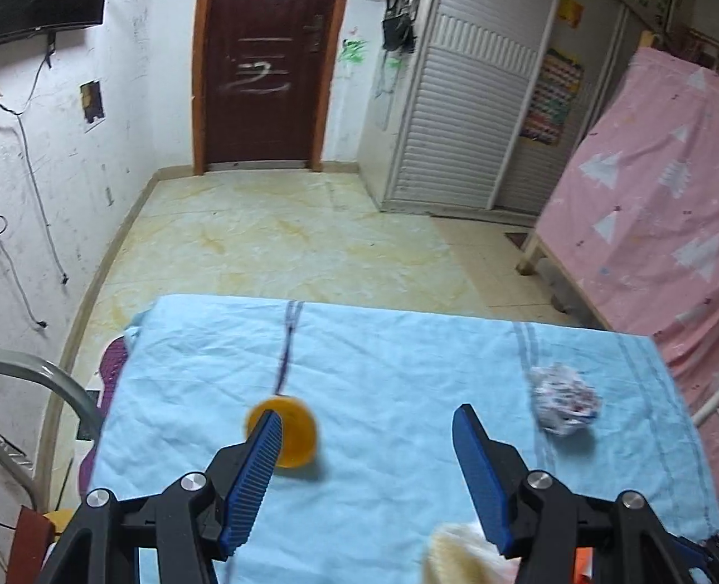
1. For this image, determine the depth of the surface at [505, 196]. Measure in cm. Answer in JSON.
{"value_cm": 216.9}
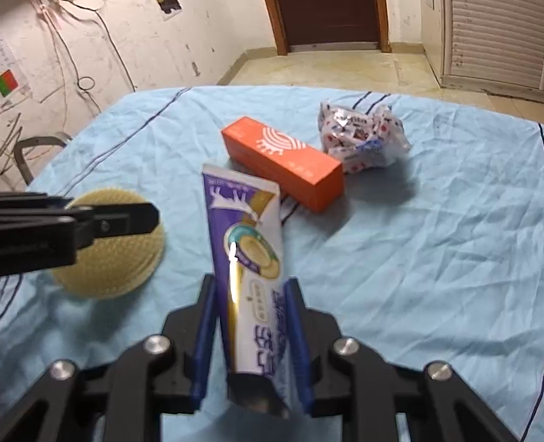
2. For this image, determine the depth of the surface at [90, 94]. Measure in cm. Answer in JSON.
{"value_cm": 101.8}
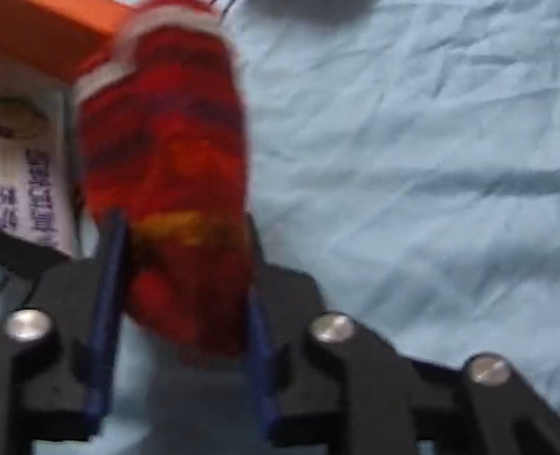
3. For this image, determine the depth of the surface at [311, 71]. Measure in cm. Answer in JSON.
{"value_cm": 17.3}
